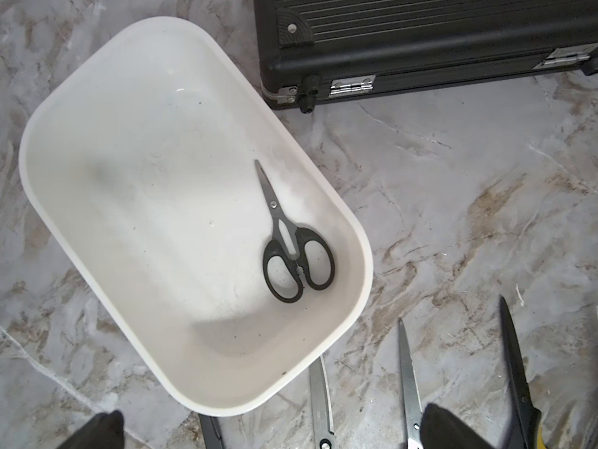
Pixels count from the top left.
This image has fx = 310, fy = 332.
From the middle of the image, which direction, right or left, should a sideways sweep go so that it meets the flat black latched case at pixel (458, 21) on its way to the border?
right

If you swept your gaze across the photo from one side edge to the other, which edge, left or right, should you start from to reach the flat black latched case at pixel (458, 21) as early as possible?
right

